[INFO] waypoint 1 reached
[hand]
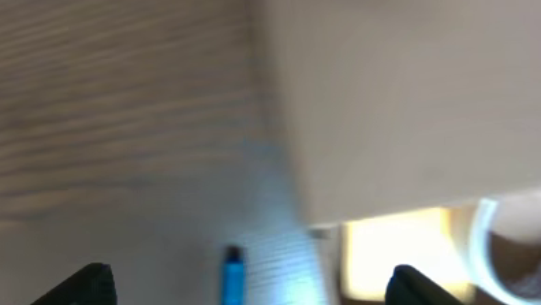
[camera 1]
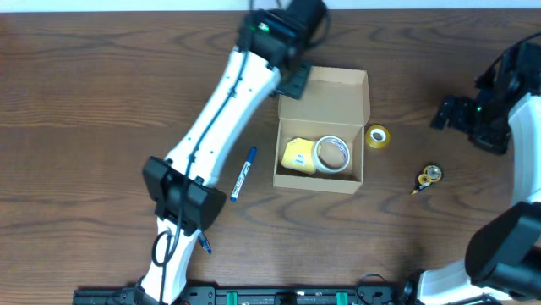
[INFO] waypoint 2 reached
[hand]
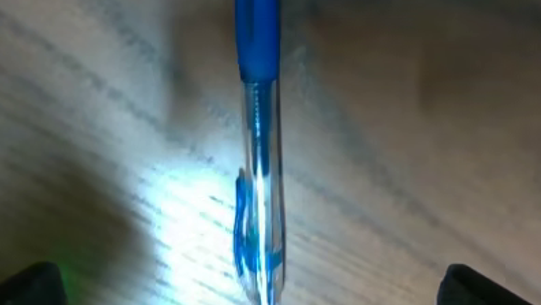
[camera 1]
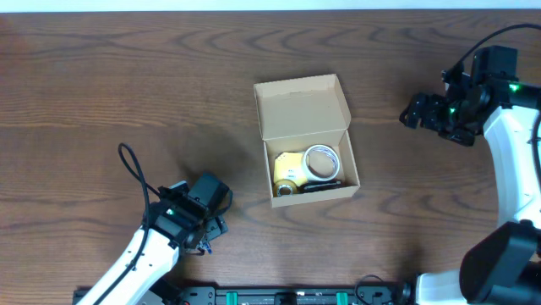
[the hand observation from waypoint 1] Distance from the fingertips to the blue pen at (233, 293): 22.5 cm.
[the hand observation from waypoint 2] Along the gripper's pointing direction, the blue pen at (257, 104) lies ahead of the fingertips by 4.8 cm.
